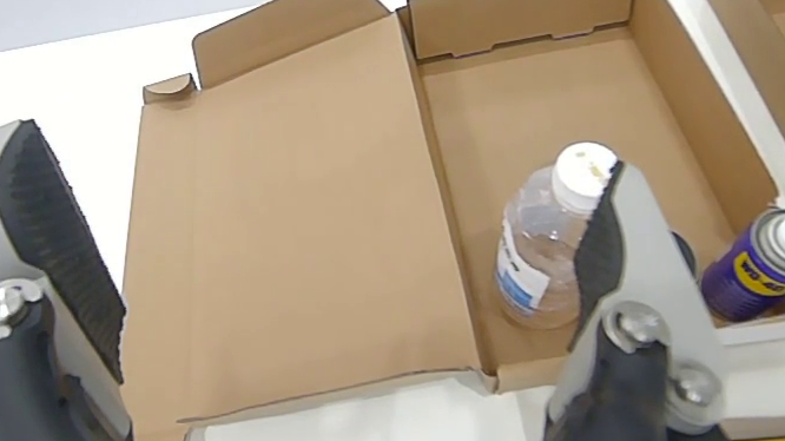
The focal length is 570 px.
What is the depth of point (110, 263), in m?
0.480
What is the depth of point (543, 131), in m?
0.484
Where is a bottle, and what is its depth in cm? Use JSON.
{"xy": [546, 219], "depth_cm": 29.5}
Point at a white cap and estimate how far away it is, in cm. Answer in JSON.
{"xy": [582, 172], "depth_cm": 26.6}
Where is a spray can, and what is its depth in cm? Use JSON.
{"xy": [782, 255], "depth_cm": 30.6}
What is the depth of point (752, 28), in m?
0.460
